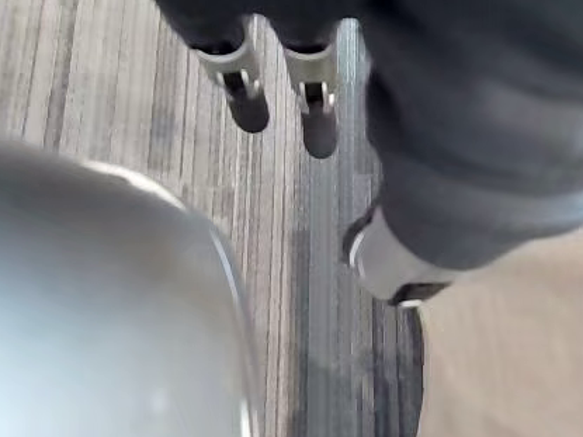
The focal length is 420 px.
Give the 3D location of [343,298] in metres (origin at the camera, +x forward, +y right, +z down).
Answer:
(0.598, 0.075, 0.113)

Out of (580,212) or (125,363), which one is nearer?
(580,212)

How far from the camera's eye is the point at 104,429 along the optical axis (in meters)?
0.113

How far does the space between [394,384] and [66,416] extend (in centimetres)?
55.4

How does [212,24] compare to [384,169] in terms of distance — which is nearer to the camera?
[384,169]

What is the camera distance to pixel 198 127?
58.9cm

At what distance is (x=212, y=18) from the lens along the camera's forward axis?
0.103 metres

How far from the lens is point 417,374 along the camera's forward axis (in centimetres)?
60.0

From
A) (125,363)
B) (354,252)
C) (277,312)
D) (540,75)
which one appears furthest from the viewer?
(277,312)

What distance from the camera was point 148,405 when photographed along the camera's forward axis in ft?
0.396

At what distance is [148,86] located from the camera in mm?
581

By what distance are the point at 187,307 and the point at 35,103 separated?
1.604ft

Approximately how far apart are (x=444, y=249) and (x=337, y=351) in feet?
1.761

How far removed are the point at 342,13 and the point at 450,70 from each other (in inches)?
1.70

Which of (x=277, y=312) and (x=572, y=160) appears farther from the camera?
(x=277, y=312)

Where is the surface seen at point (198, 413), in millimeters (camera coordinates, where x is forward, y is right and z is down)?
(141, -27, 60)

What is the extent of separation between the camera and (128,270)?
138mm

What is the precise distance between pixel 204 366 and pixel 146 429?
0.036 meters

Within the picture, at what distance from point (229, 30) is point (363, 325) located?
0.540 metres

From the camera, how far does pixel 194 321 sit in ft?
0.526

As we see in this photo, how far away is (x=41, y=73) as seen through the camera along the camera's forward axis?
21.70 inches

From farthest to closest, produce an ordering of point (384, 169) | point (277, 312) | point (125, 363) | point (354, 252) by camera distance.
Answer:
1. point (277, 312)
2. point (125, 363)
3. point (354, 252)
4. point (384, 169)

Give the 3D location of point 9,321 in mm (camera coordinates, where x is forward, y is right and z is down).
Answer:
(112, -64, 24)
